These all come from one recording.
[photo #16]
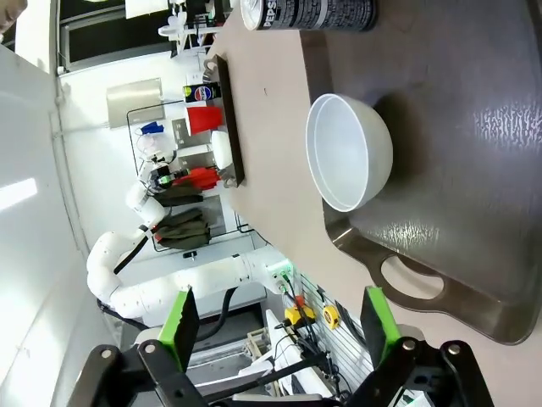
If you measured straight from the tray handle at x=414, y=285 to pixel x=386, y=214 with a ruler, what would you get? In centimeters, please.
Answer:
Straight line: 8.0 centimeters.
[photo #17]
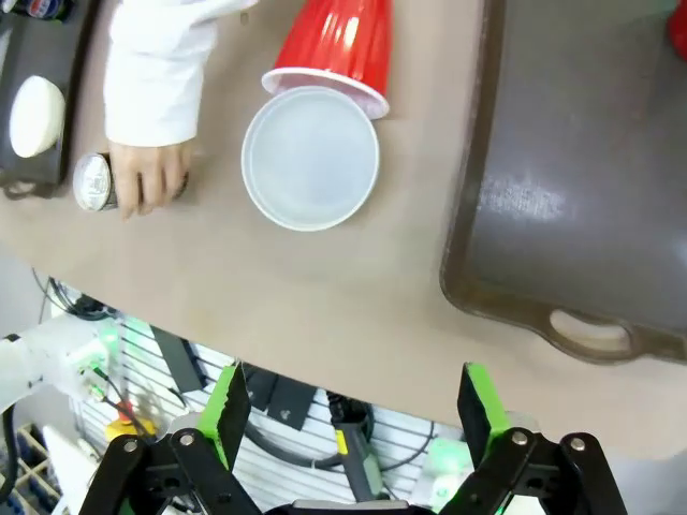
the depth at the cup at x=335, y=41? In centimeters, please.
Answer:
That's 23.7 centimeters.
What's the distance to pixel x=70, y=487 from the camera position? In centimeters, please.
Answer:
I'd say 78.2 centimeters.
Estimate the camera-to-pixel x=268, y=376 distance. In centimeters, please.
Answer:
About 55.2 centimeters.
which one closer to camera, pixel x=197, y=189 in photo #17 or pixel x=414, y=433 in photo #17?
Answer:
Pixel x=197, y=189 in photo #17 sits closer.
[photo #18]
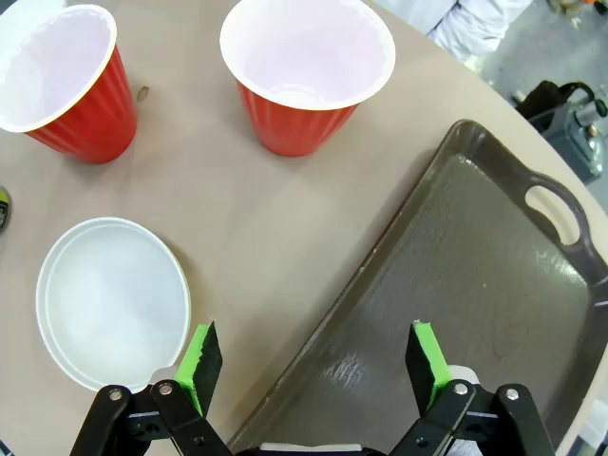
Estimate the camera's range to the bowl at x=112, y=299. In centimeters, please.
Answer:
It's about 22.8 centimeters away.
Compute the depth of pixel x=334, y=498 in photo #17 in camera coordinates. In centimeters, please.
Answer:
It's 58.4 centimeters away.
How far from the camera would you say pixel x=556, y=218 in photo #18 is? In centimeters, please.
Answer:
The camera is 27.9 centimeters from pixel x=556, y=218 in photo #18.
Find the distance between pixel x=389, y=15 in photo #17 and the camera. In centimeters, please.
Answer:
Looks like 25.7 centimeters.
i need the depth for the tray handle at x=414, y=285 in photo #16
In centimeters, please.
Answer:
The depth is 28.2 centimeters.
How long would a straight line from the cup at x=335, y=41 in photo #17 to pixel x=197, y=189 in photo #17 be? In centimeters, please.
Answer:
My estimate is 21.1 centimeters.
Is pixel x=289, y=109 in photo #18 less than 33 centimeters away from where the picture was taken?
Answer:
Yes
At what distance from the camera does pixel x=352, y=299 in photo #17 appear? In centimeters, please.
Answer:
Close to 34.9 centimeters.
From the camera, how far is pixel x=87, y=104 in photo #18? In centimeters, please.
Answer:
It's about 15.6 centimeters away.
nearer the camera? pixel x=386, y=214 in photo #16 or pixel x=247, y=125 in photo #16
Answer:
It's pixel x=386, y=214 in photo #16.
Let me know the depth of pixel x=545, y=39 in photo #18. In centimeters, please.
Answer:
Approximately 121.4 centimeters.
